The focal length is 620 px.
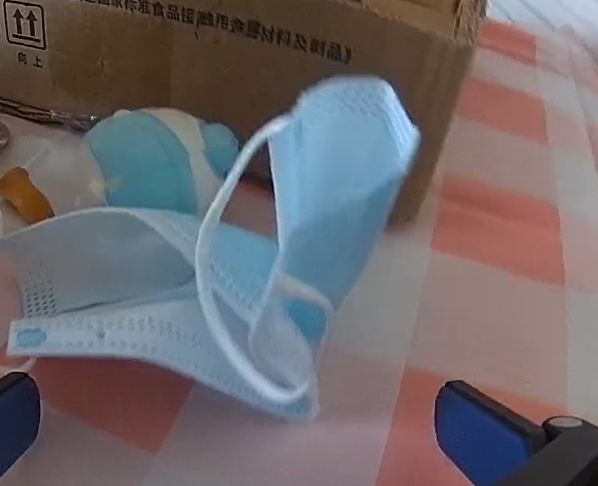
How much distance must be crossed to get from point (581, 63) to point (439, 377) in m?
0.348

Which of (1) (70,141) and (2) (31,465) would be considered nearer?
(2) (31,465)

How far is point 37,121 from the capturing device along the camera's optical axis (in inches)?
9.53

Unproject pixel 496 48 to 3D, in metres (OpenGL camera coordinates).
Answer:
(0.138, 0.133, -0.395)

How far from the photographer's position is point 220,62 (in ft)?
0.667

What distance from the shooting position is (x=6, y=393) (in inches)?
4.60

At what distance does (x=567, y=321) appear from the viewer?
0.210 m

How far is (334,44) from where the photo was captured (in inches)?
7.37

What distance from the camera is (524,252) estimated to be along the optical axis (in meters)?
0.235

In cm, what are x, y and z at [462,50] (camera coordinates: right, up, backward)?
(5.1, 5.8, -17.8)

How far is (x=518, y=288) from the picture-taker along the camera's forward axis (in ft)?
0.716

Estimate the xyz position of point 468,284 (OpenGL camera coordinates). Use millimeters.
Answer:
(61, -15, -215)

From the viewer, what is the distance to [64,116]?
9.40 inches

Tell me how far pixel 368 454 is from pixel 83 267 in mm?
91

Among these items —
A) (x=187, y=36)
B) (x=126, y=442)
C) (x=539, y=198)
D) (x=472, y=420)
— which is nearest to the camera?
(x=472, y=420)

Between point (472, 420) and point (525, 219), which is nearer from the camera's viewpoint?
point (472, 420)

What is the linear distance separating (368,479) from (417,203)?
0.104 m

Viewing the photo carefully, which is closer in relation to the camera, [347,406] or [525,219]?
[347,406]

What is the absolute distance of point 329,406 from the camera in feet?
0.557

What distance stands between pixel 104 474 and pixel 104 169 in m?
0.087

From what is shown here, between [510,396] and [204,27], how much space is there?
0.509ft

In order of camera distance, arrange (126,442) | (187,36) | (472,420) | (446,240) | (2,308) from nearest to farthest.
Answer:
1. (472,420)
2. (126,442)
3. (2,308)
4. (187,36)
5. (446,240)

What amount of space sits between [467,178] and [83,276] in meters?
0.175
